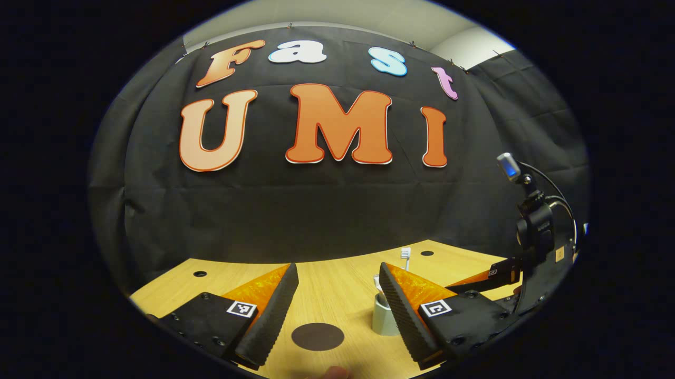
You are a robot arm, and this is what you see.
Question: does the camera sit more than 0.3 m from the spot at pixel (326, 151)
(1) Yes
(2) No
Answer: 1

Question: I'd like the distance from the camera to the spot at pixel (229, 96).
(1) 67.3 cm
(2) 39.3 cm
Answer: 2

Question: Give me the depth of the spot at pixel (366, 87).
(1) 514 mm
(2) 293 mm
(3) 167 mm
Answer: 1

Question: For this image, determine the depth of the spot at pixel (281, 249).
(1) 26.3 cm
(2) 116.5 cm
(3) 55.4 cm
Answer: 3

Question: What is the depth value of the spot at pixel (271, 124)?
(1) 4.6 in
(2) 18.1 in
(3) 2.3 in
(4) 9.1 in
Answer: 2

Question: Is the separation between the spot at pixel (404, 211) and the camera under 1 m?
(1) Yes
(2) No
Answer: 1

